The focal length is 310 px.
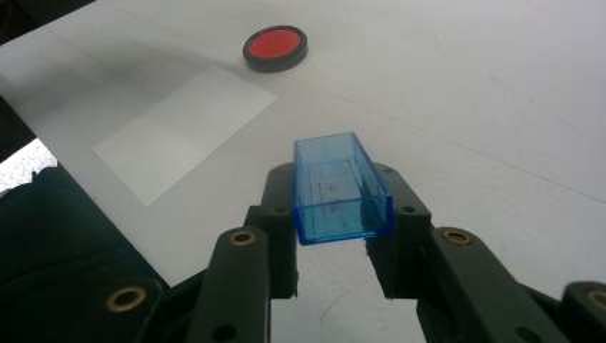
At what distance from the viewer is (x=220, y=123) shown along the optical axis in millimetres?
282

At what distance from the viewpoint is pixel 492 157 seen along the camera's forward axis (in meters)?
0.216

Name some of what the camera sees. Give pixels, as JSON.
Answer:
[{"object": "blue cap", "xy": [339, 187]}]

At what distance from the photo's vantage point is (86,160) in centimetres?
28.1

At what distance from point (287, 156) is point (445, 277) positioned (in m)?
0.193

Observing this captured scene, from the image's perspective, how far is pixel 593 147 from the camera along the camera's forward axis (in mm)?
208

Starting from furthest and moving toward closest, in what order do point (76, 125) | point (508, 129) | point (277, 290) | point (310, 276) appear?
point (76, 125) > point (508, 129) > point (310, 276) > point (277, 290)

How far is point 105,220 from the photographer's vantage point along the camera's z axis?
0.245 meters

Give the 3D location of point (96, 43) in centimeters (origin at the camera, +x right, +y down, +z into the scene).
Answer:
(-28.0, -17.3, 41.8)

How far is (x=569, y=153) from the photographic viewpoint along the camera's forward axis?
20.8 centimetres

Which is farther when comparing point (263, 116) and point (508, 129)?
point (263, 116)

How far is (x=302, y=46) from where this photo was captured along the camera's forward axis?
1.030 ft

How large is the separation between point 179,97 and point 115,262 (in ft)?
0.554

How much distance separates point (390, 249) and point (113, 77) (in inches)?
15.46

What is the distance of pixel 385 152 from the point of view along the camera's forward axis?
234mm

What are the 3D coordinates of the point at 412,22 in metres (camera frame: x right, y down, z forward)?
(0.118, -0.160, 0.333)

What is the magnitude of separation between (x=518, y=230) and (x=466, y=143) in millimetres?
71

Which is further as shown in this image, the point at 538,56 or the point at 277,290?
the point at 538,56
